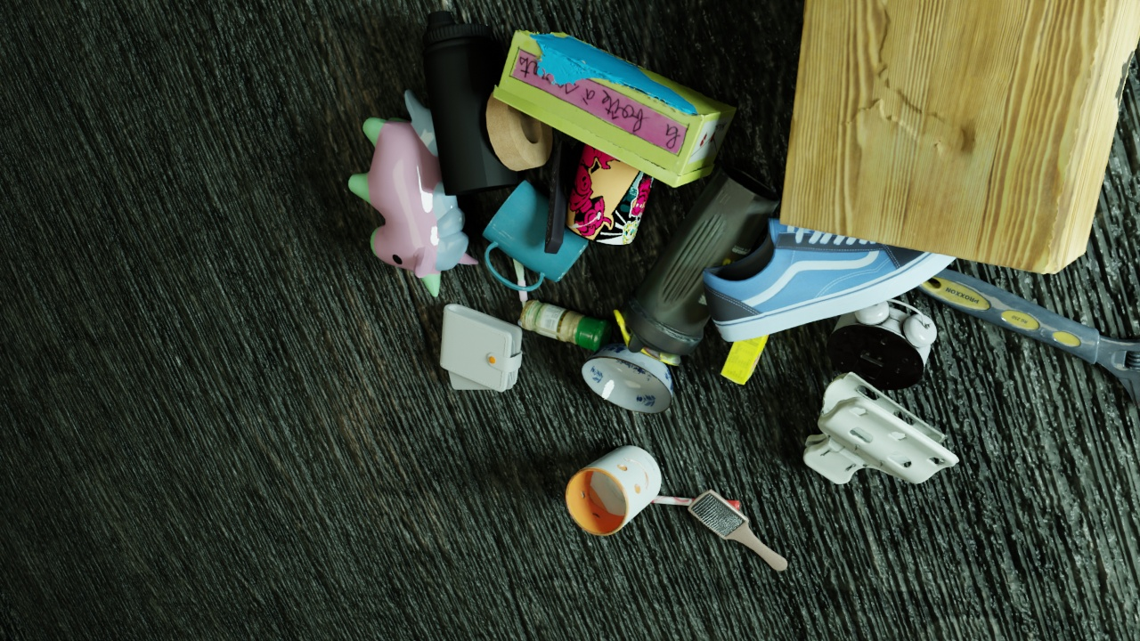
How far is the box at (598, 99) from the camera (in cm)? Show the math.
Edges: (505, 58), (717, 152)
True size: about 23.8 cm
Size in the image = sqrt((717 - 505)^2 + (152 - 58)^2) = 232 px
Focal length: about 820 px
Depth = focal length * true size / size in the image = 820 * 23.8 / 232 = 84.1 cm
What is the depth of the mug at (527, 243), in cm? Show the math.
Edges: (495, 214), (563, 277)
True size: about 10.8 cm
Size in the image = sqrt((563 - 495)^2 + (277 - 214)^2) = 93 px
Depth = focal length * true size / size in the image = 820 * 10.8 / 93 = 95.2 cm
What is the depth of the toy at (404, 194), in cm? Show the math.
Edges: (375, 117), (435, 297)
True size: about 23.2 cm
Size in the image = sqrt((435 - 375)^2 + (297 - 117)^2) = 190 px
Depth = focal length * true size / size in the image = 820 * 23.2 / 190 = 100.1 cm
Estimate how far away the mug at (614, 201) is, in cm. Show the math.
Edges: (615, 158), (589, 240)
True size: about 9.5 cm
Size in the image = sqrt((615 - 589)^2 + (240 - 158)^2) = 86 px
Depth = focal length * true size / size in the image = 820 * 9.5 / 86 = 90.6 cm
